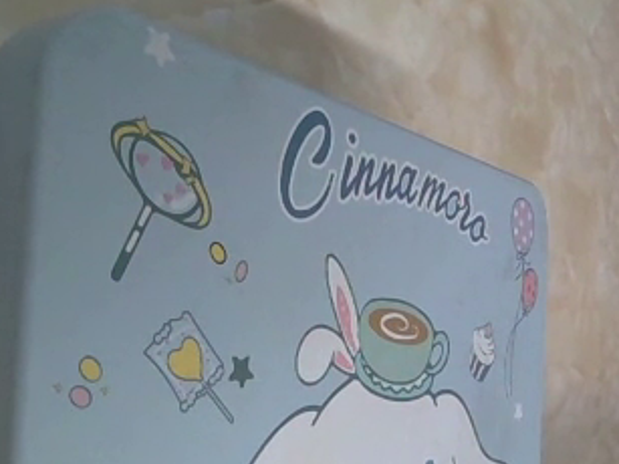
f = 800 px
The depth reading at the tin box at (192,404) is 0.136 m.
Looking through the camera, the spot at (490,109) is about 0.379 m away.
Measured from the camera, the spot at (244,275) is 0.146 m away.
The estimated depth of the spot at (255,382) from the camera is 0.147 m.
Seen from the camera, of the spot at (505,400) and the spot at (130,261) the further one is the spot at (505,400).
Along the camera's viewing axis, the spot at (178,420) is 0.134 m out.
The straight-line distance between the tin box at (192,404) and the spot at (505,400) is 0.114 m.
